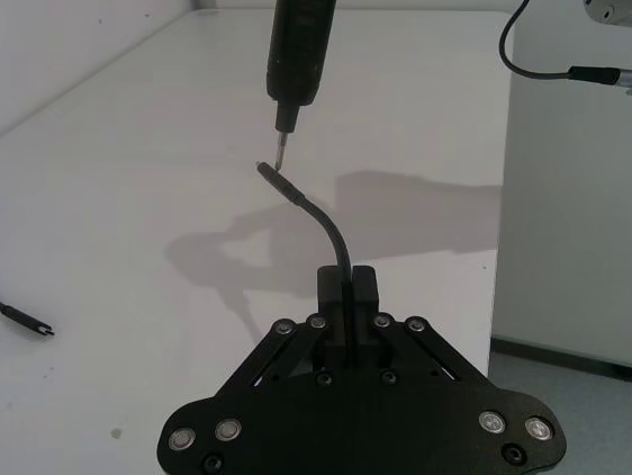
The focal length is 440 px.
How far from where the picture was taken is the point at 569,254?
92.9cm

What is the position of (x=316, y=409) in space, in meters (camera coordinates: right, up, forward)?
(0.000, -0.040, 0.101)

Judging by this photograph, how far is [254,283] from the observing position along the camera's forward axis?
12.05 inches

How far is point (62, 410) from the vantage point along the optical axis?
0.25 metres

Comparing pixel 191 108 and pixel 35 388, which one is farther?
pixel 191 108

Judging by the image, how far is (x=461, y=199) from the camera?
1.145ft

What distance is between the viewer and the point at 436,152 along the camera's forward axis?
403mm

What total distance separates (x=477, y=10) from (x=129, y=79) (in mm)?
541

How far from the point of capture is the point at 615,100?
28.53 inches

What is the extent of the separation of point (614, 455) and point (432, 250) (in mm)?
1014

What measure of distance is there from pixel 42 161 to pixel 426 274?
0.41 m

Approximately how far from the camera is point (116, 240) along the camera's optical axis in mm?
355

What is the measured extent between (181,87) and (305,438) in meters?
0.56

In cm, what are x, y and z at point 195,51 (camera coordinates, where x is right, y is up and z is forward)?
(-18.2, 28.1, 68.2)

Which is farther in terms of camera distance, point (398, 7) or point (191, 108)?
point (398, 7)

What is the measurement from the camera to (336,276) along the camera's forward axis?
16.7cm

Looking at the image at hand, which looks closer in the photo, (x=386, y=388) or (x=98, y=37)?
(x=386, y=388)

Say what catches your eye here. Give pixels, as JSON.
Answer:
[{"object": "plug", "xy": [268, 169]}]
